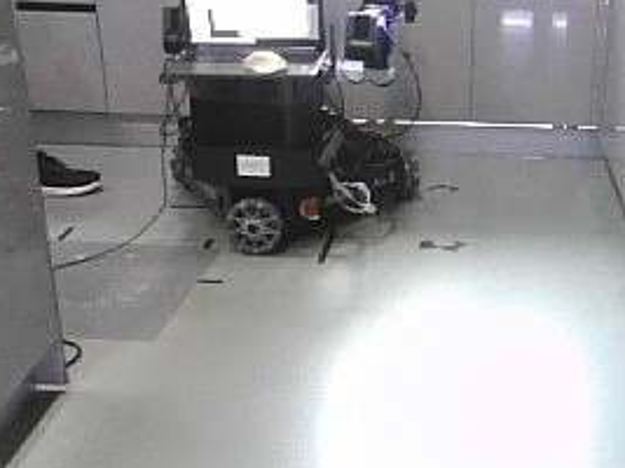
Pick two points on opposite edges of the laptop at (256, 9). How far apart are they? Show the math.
True size ≈ 34.2 cm
Edges: (186, 9), (321, 9)
Size in pixels = 321 - 186 = 135 px
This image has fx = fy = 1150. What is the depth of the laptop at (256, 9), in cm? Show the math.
Distance = focal length × true size / size in pixels = 1150 × 34.2 / 135 = 291.3 cm
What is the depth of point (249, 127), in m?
2.907
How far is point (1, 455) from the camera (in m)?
2.000
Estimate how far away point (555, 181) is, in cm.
363.8
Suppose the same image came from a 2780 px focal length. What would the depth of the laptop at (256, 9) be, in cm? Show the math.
Distance = focal length × true size / size in pixels = 2780 × 34.2 / 135 = 704.3 cm
